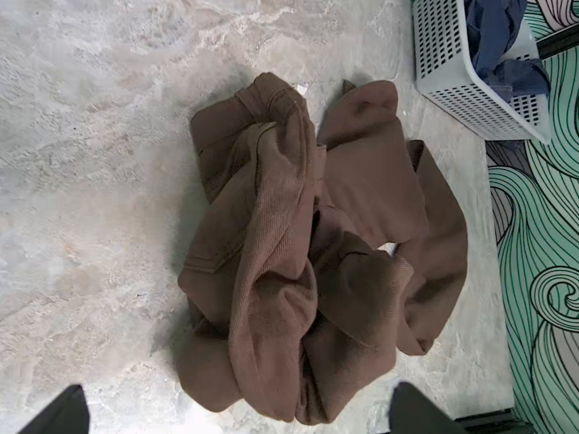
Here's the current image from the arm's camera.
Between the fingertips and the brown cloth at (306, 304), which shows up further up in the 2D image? The brown cloth at (306, 304).
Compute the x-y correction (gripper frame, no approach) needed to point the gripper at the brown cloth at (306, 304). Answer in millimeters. 49 millimeters to the right / 80 millimeters down.
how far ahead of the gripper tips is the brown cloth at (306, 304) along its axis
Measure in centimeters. 12.1 centimeters.
